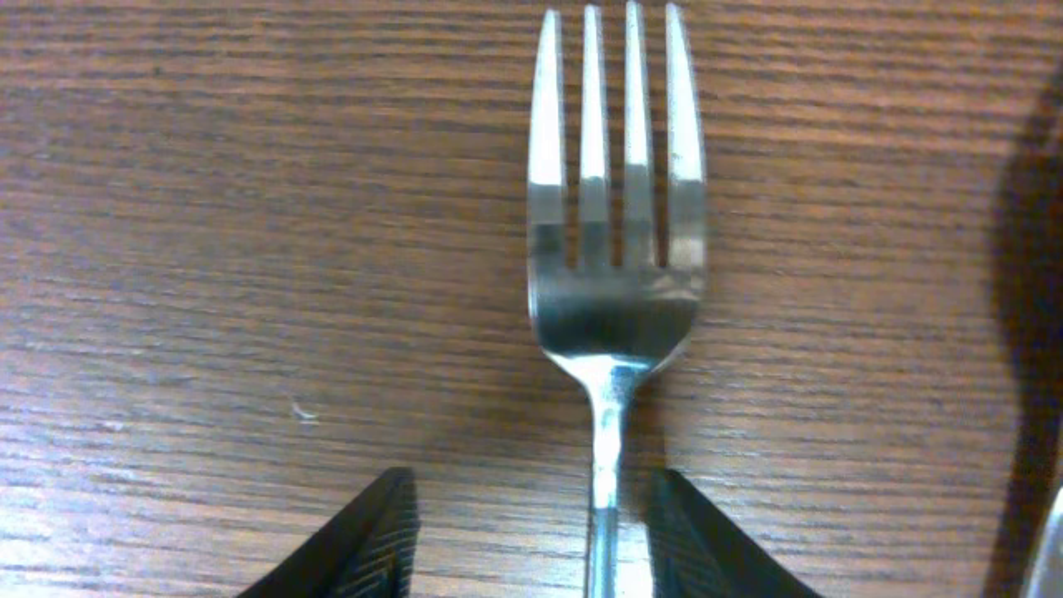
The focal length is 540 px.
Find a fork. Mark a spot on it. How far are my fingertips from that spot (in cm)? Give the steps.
Where the fingertips would meet: at (525, 495), depth ≈ 9.5 cm
Fork: at (615, 313), depth ≈ 8.6 cm
Forward = object depth - fingertip depth = 8.6 - 9.5 = -0.9 cm
Right of the fingertips ≈ 1.4 cm
Down from the fingertips ≈ -3.2 cm
Total distance = sqrt(forward^2 + right^2 + down^2) = sqrt((-0.9)^2 + 1.4^2 + (-3.2)^2) = 3.6 cm
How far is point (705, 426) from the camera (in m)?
0.096
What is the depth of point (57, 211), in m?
0.093
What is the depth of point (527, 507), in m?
0.099
